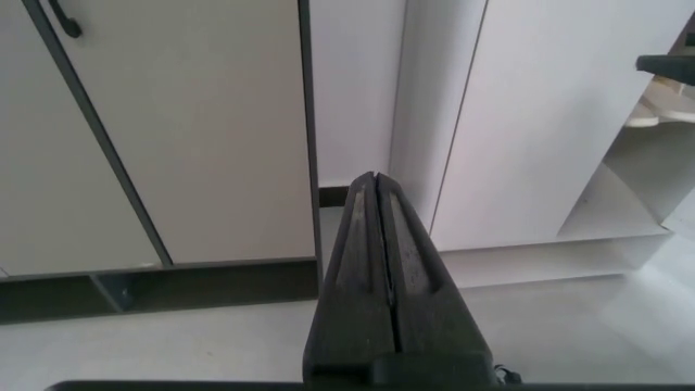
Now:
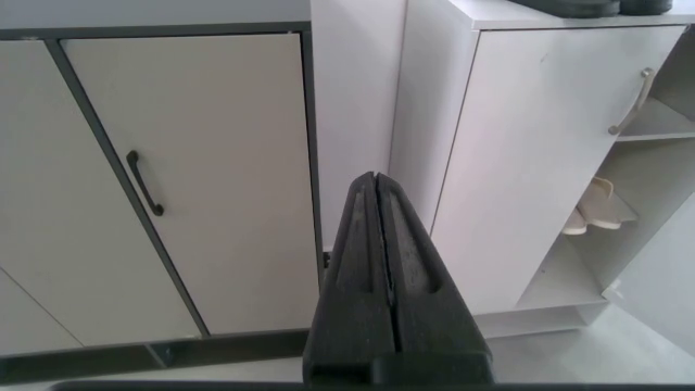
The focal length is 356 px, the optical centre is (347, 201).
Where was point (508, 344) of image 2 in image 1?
[542, 290]
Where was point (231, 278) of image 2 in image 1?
[194, 165]
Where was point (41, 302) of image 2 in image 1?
out of view
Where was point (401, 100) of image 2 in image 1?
out of view
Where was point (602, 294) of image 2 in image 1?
[662, 225]
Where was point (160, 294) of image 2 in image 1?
[97, 189]
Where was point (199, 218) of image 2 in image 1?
[137, 44]
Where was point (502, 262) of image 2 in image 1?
[550, 160]
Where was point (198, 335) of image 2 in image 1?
[158, 263]
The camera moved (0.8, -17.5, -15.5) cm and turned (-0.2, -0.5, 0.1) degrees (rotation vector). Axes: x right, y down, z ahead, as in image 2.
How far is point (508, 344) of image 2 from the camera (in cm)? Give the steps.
Same point in image 1: (542, 290)
Lens distortion: small
Corrected for the turn = (542, 290) rotated by (0.2, 0.5, -0.1) degrees = (546, 289)
Parallax in y = 289 − 344 = -55 px
Pixels from centre = 289 − 201 = 88 px
Depth = (focal length × move down − pixels from centre × move ahead) ÷ parallax = (356 × (-17.5) − 88 × (-15.5)) ÷ (-55) = (-6230 − (-1364)) ÷ (-55) = -4866 ÷ (-55) = 88.5 cm
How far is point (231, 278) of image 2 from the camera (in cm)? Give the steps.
Same point in image 1: (194, 165)
Lens distortion: small
Corrected for the turn = (194, 165) rotated by (0.2, 0.5, -0.1) degrees = (198, 164)
Parallax in y = 164 − 278 = -114 px
Pixels from centre = 164 − 201 = -37 px
Depth = (focal length × move down − pixels from centre × move ahead) ÷ parallax = (356 × (-17.5) − (-37) × (-15.5)) ÷ (-114) = (-6230 − 573.5) ÷ (-114) = -6803.5 ÷ (-114) = 59.7 cm
